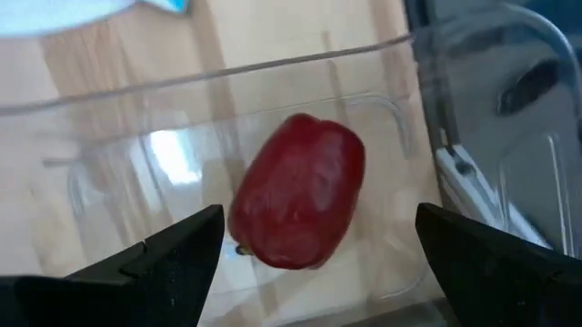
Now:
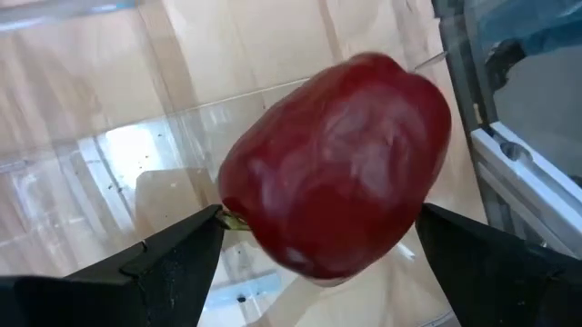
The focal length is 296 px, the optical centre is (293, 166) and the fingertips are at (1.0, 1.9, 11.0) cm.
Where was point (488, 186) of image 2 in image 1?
[446, 193]
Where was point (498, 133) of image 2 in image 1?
[458, 154]
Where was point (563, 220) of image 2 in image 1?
[482, 217]
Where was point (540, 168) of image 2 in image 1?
[479, 182]
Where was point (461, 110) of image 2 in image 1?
[429, 133]
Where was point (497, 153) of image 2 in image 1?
[452, 169]
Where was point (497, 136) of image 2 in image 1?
[457, 156]
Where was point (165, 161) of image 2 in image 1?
[211, 152]
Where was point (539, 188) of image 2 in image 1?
[473, 195]
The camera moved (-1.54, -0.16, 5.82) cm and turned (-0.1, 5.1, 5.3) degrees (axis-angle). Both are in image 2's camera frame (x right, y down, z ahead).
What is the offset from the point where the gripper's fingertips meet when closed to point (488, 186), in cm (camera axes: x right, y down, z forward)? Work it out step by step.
In image 1: (446, 193)
Lens distortion: small
With the camera's turn undone = (446, 193) rotated by (0.1, -5.1, -5.3) degrees = (416, 179)
Parallax in x = 416 - 488 = -72 px
Pixels from centre = 416 - 293 = 123 px
Depth = (focal length * move right - pixels from centre * move ahead) / parallax = (296 * (-1.54) - 123 * 5.82) / (-72) = (-455.84 - 715.86) / (-72) = -1171.7 / (-72) = 16.3 cm
Right of the camera = (x - centre x) * depth / focal length = (488 - 293) * 16.3 / 296 = 10.7 cm
Down from the camera = (y - centre y) * depth / focal length = (186 - 166) * 16.3 / 296 = 1.1 cm
Offset = (right, down, depth) - fingertips = (10.7, 1.1, 16.3) - (1.0, 1.9, 11.0) = (9.7, -0.8, 5.3) cm
Between the fingers? no
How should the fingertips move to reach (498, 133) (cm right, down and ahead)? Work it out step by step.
In image 1: (458, 154)
Lens distortion: small
With the camera's turn undone = (458, 154) rotated by (0.1, -5.1, -5.3) degrees = (423, 141)
Parallax in x = 423 - 498 = -75 px
Pixels from centre = 423 - 293 = 130 px
Depth = (focal length * move right - pixels from centre * move ahead) / parallax = (296 * (-1.54) - 130 * 5.82) / (-75) = (-455.84 - 756.6) / (-75) = -1212.44 / (-75) = 16.2 cm
Right of the camera ≈ 11.4 cm
Down from the camera ≈ -1.8 cm
Offset = (right, down, depth) - fingertips = (11.4, -1.8, 16.2) - (1.0, 1.9, 11.0) = (10.4, -3.7, 5.2) cm
Between the fingers? no
